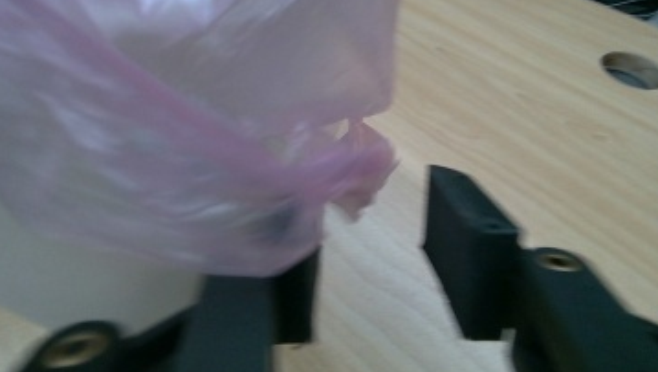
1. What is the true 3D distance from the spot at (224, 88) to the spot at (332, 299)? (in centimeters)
~14.5 cm
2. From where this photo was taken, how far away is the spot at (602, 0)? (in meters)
1.599 m or so.
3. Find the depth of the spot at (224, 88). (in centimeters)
6.7 cm from the camera.
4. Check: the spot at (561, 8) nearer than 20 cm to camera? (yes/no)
No.
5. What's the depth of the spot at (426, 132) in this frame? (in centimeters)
About 26.0 cm.
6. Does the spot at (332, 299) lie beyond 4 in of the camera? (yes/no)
Yes.
